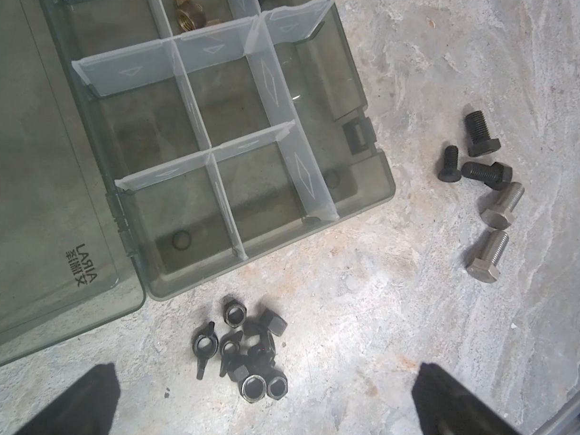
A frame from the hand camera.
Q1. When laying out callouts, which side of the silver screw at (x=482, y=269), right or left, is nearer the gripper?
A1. left

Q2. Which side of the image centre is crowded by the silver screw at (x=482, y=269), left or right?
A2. right

